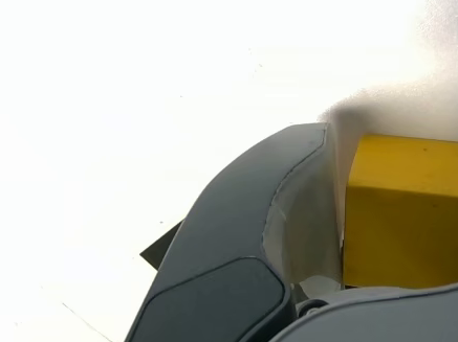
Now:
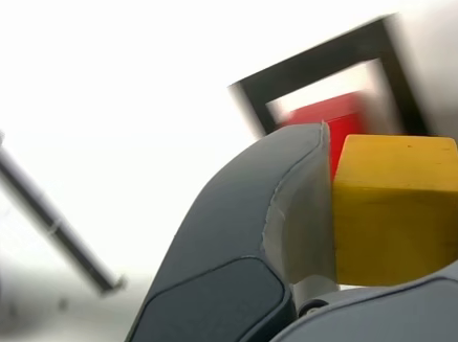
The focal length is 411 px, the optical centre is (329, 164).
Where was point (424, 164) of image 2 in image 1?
moved
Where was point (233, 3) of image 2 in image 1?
[100, 186]
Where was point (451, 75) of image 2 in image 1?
hidden
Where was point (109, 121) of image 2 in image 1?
[51, 308]
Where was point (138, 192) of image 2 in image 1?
out of view
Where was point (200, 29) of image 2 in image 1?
[85, 216]
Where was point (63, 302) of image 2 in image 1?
out of view
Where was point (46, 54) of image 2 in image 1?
out of view
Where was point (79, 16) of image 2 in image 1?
out of view
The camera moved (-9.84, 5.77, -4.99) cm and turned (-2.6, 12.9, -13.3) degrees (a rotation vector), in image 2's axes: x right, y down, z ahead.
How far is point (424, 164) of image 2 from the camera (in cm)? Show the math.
In image 1: it moved, so can't triangulate
Depth by eye ≈ 12.6 cm
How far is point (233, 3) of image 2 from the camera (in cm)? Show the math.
In image 1: (100, 186)
Lens distortion: small
Without the rotation = (100, 186) rotated by (2.6, -12.9, 13.3) degrees = (-37, 95)
Disparity in x = -37 - 233 = -270 px
Pixels from centre = -37 - 329 = -366 px
Depth = (focal length × move right - pixels from centre × move ahead) / disparity = (411 × (-9.84) - (-366) × (-4.99)) / (-270) = (-4044.24 - 1826.34) / (-270) = -5870.58 / (-270) = 21.7 cm
